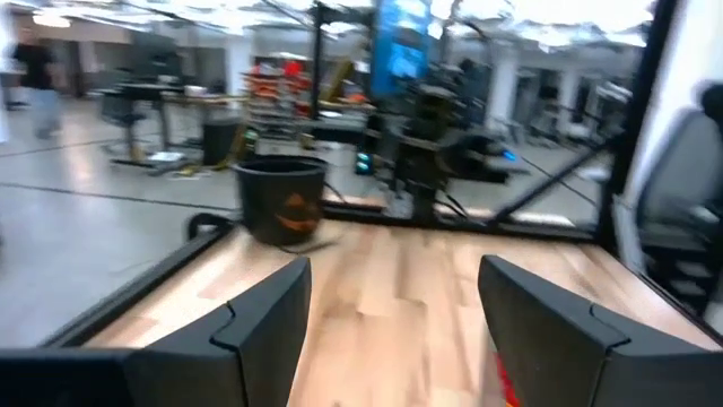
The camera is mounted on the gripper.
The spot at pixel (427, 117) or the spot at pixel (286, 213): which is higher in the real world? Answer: The spot at pixel (427, 117).
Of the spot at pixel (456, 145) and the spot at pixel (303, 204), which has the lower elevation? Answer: The spot at pixel (303, 204).
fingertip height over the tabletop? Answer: 23.2 cm.
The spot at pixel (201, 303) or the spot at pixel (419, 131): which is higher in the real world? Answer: The spot at pixel (419, 131).
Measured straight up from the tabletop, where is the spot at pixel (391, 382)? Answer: 0.0 cm.
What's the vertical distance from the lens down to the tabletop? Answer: 28.6 cm.
